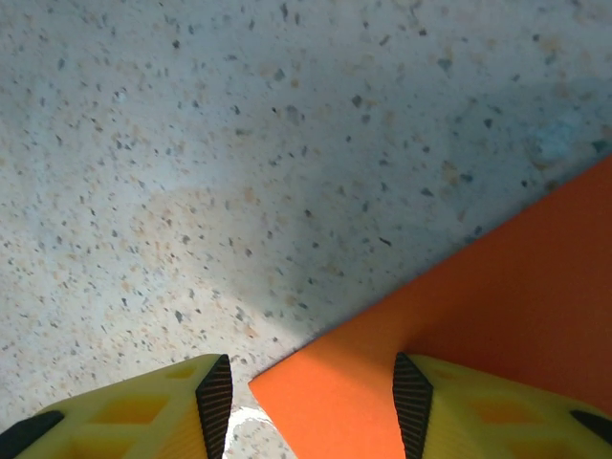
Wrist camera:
Work out how far point 140,43 is from the camera's viewpoint. Reply in plain English.
11.2cm, roughly.
From where this photo was taken, how far away is point 83,215? Reply in plain English.
14.2cm from the camera.
Quick one: depth of point 380,87? Reply in plain English.
It's about 8.3cm away.
Tell me the distance from the camera to point 401,69. Reply in plain English.
Somewhere near 8.0cm.
20cm — is point 234,148 closer than that to the camera? True or false?
true
Find the depth of point 383,299. Reply in plain English.
9.3cm.
Let me know the depth of point 74,346. Reply in plain English.
Close to 16.5cm.
